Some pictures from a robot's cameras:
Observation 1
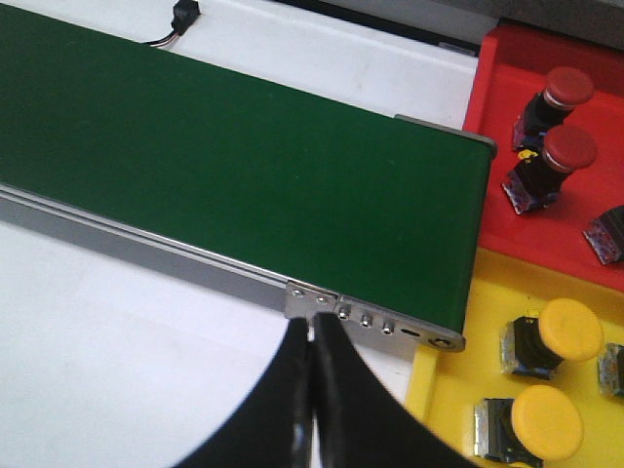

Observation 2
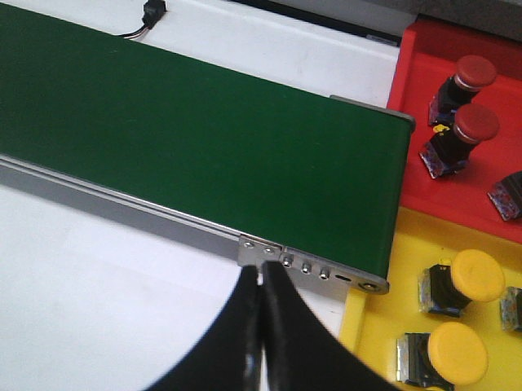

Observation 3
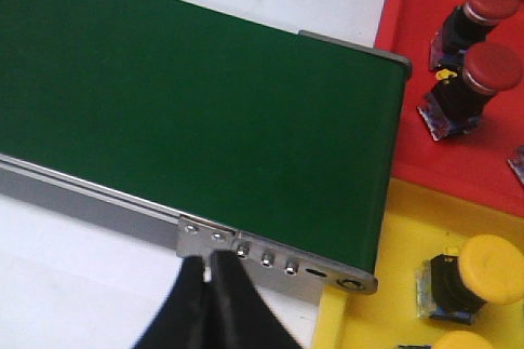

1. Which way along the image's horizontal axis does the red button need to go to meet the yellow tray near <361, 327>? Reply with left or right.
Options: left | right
left
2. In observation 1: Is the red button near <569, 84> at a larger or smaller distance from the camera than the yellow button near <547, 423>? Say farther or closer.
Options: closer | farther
farther
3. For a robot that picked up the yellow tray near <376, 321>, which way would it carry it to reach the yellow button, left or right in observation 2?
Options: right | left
right
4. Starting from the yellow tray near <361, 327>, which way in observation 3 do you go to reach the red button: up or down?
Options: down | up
up
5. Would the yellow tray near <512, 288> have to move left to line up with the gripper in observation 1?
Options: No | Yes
Yes
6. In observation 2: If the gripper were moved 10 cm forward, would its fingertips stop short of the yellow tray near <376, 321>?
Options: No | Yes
Yes
